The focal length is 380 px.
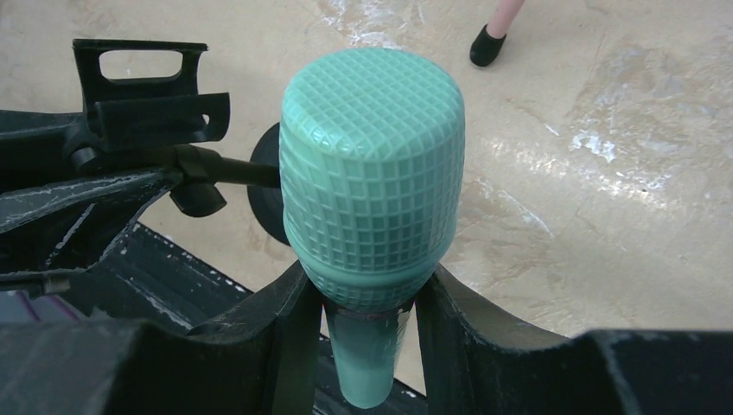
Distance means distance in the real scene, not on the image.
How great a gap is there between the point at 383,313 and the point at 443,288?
0.066 ft

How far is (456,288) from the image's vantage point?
3.96 inches

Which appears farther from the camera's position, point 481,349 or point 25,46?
point 25,46

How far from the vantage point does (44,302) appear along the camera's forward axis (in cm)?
44.2

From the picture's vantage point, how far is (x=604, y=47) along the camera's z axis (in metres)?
0.25

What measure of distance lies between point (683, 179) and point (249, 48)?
358 millimetres

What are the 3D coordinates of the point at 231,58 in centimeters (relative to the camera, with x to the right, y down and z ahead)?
(-13.5, -14.6, 35.4)

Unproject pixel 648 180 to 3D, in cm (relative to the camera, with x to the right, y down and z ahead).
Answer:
(18.2, -2.1, 24.5)

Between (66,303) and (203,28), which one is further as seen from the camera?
(66,303)

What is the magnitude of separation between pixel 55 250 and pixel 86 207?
0.03m

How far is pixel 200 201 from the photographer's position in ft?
0.61

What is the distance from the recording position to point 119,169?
0.16 metres

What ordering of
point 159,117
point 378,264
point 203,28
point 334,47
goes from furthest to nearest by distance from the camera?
1. point 203,28
2. point 334,47
3. point 159,117
4. point 378,264

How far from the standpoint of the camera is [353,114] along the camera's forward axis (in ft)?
0.22

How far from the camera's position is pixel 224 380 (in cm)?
5.0

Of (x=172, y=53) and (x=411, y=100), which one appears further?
(x=172, y=53)

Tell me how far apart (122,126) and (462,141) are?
11.9 cm

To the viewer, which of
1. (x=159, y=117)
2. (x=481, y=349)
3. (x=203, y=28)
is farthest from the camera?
(x=203, y=28)

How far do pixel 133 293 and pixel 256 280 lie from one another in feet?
0.50

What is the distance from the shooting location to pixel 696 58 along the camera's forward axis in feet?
0.77

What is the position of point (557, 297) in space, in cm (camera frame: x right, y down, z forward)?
(13.1, 6.1, 26.6)

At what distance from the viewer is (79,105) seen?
1.396 feet

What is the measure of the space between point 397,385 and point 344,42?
287 millimetres
